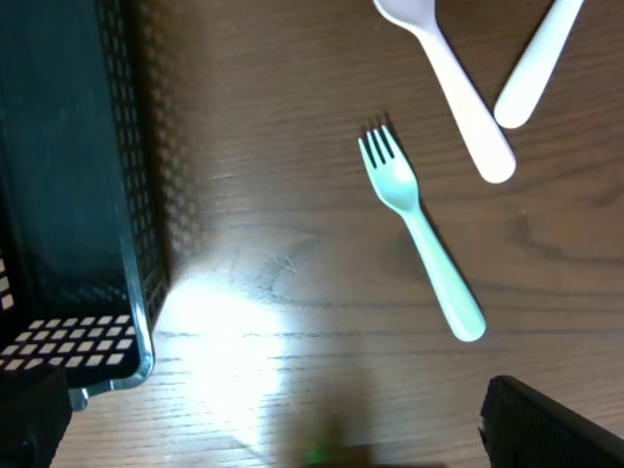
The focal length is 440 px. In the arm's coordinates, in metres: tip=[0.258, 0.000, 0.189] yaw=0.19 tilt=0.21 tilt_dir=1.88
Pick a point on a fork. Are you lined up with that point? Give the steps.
Fork: pixel (392, 176)
Spot straight below the gripper: (281, 227)
Offset right in the image ~ 0.069 m
Offset up in the image ~ 0.035 m
Image right, in the arm's axes = (cos(yaw), sin(yaw)) = (cos(0.19), sin(0.19)) = (0.982, 0.189)
Image up, in the arm's axes = (-sin(yaw), cos(yaw)) = (-0.189, 0.982)
Move = offset right * image right + offset up * image up = 0.069 * (0.982, 0.189) + 0.035 * (-0.189, 0.982) = (0.061, 0.047) m
Target = tip + move = (0.258, 0.000) + (0.061, 0.047) = (0.319, 0.047) m
Distance to move = sqrt(0.061**2 + 0.047**2) = 0.077 m
Lined up (within 0.02 m)? 0.077 >= 0.02, so no
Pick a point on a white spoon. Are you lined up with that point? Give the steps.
White spoon: pixel (483, 144)
Spot straight below the gripper: (281, 227)
Offset right in the image ~ 0.122 m
Offset up in the image ~ 0.054 m
Image right, in the arm's axes = (cos(yaw), sin(yaw)) = (cos(0.19), sin(0.19)) = (0.982, 0.189)
Image up, in the arm's axes = (-sin(yaw), cos(yaw)) = (-0.189, 0.982)
Move = offset right * image right + offset up * image up = 0.122 * (0.982, 0.189) + 0.054 * (-0.189, 0.982) = (0.110, 0.076) m
Target = tip + move = (0.258, 0.000) + (0.110, 0.076) = (0.368, 0.076) m
Distance to move = sqrt(0.110**2 + 0.076**2) = 0.134 m
Lined up (within 0.02 m)? 0.134 >= 0.02, so no
